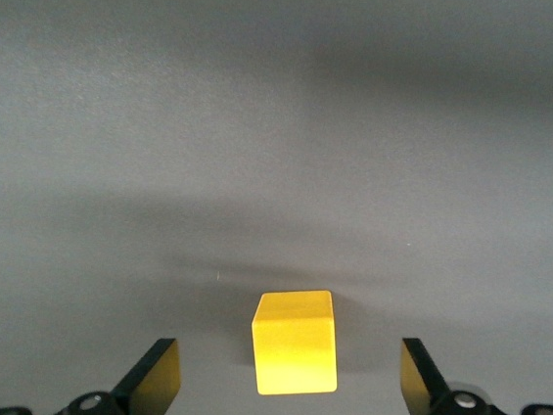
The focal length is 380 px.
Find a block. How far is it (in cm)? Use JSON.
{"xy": [295, 321], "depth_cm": 22.8}
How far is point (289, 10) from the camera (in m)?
0.247
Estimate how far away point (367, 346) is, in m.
0.285
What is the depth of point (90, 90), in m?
0.256
